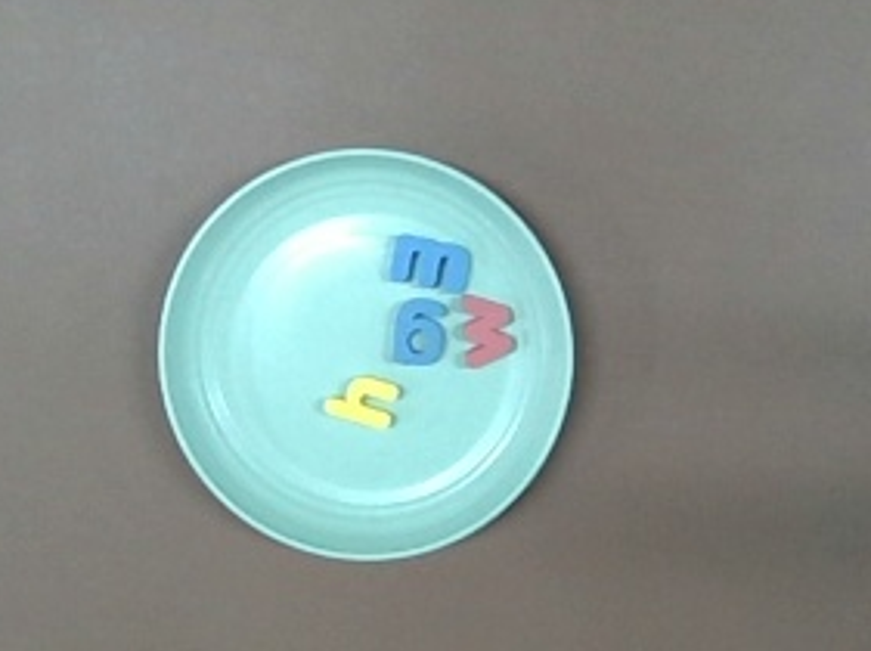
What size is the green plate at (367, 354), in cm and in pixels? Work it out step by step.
True span ≈ 19.9 cm
Edge pixels: (159, 354), (571, 354)
Span in the image = 571 − 159 = 412 px
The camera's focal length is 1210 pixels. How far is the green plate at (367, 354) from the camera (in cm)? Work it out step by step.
Distance = focal length × true span / span in the image = 1210 × 19.9 / 412 = 58.4 cm
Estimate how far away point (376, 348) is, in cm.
59.8
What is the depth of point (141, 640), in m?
0.63
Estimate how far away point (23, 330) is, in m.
0.61
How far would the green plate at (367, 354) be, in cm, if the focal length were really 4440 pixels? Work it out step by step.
Distance = focal length × true span / span in the image = 4440 × 19.9 / 412 = 214.5 cm
